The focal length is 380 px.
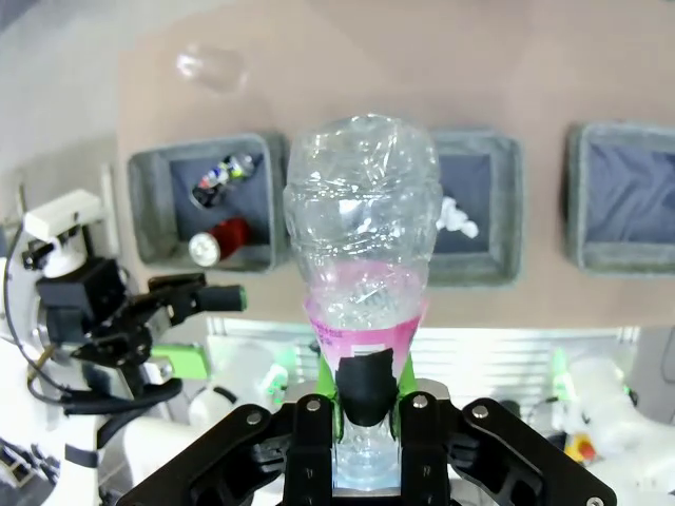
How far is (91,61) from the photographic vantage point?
157.8cm

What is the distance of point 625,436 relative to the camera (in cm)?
48.4

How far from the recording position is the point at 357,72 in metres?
0.558

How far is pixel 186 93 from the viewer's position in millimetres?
635

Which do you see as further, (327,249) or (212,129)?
(212,129)

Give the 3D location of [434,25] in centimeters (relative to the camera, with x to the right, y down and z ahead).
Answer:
(15.3, -36.7, 50.6)

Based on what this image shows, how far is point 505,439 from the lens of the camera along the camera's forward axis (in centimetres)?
8.6

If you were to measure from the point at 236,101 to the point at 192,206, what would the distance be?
0.698 ft

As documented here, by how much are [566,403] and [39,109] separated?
287.1 centimetres

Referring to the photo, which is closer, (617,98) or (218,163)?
(617,98)

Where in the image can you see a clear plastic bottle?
(361,233)

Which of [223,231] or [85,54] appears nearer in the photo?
[223,231]

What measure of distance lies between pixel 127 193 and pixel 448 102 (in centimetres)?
57.0

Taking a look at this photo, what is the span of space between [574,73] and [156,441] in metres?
0.953

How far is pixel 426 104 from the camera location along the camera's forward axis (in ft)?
1.802

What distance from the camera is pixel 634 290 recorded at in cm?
53.8

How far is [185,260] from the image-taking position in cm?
70.4

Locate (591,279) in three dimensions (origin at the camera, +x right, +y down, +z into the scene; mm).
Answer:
(435, 29, 557)
